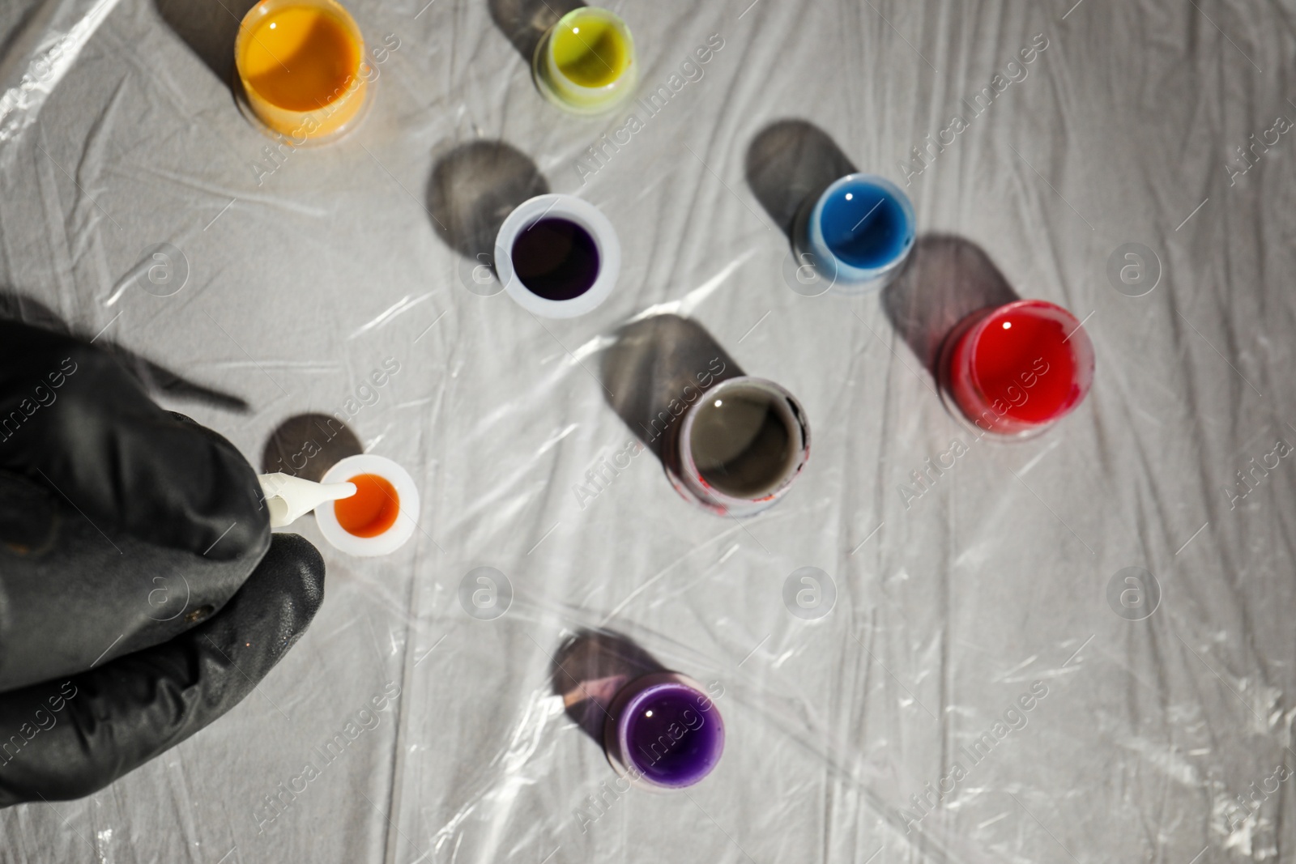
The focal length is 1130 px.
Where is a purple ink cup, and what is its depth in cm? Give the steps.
Position in the image: (664, 732)
Edges: (608, 715), (723, 751)
Size in the image = sqrt((723 - 608)^2 + (751 - 715)^2) = 121 px
Real size ≈ 1.4 cm
Depth = focal length * real size / size in the image = 1130 * 1.4 / 121 = 13.1 cm
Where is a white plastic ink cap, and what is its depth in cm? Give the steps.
Position in the image: (563, 270)
Edges: (509, 214), (607, 298)
Size in the image = sqrt((607 - 509)^2 + (298 - 214)^2) = 129 px
Real size ≈ 1.5 cm
Depth = focal length * real size / size in the image = 1130 * 1.5 / 129 = 13.1 cm
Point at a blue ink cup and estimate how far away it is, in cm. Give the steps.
Position in the image: (859, 232)
Edges: (823, 276), (896, 185)
Size in the image = sqrt((896 - 823)^2 + (276 - 185)^2) = 117 px
Real size ≈ 1.4 cm
Depth = focal length * real size / size in the image = 1130 * 1.4 / 117 = 13.5 cm
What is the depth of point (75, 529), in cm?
10.5
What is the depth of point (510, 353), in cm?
13.4
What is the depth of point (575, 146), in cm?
13.8
